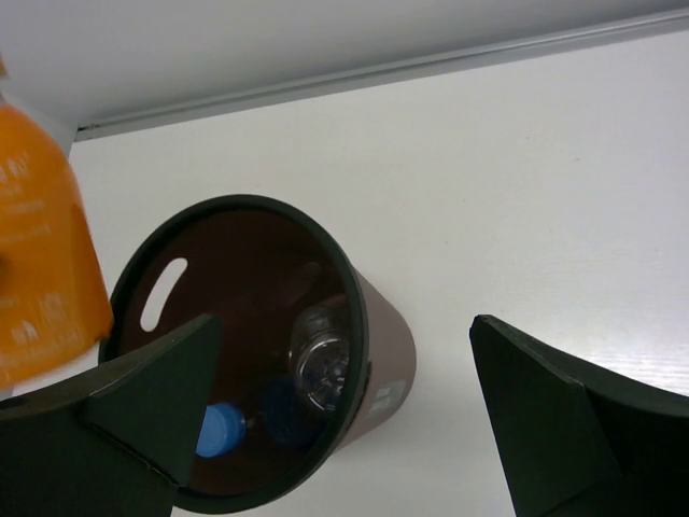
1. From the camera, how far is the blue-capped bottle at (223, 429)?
0.27 m
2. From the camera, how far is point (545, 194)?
0.46 m
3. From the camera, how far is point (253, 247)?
0.34 m
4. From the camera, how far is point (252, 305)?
0.41 m
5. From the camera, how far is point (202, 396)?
0.13 m
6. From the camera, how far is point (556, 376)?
0.09 m
